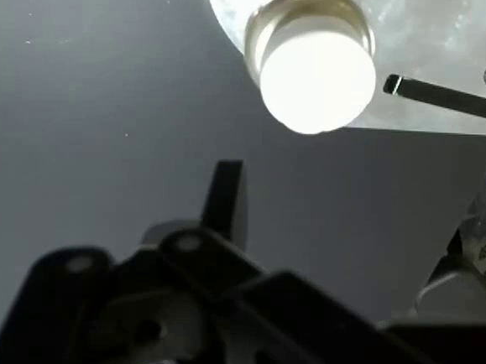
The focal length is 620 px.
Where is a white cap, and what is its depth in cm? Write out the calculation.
Position in the image: (317, 68)
Edges: (305, 16), (328, 131)
Size in pixels = sqrt((328 - 305)^2 + (131 - 16)^2) = 117 px
True size ≈ 3.9 cm
Depth = focal length * true size / size in pixels = 620 * 3.9 / 117 = 20.7 cm
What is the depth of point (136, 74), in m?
0.34
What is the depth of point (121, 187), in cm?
38.1
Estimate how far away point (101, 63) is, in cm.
33.8
